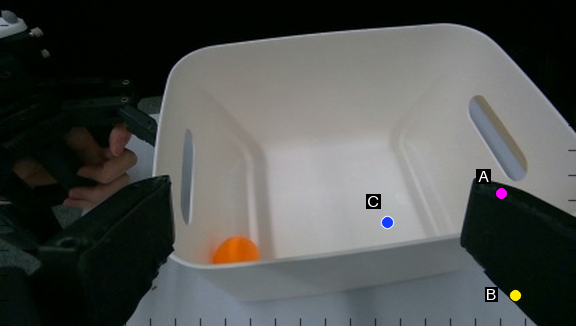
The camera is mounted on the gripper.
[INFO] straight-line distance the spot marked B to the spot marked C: 9.9 inches
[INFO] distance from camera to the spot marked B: 2.7 inches
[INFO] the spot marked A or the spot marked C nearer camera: the spot marked A
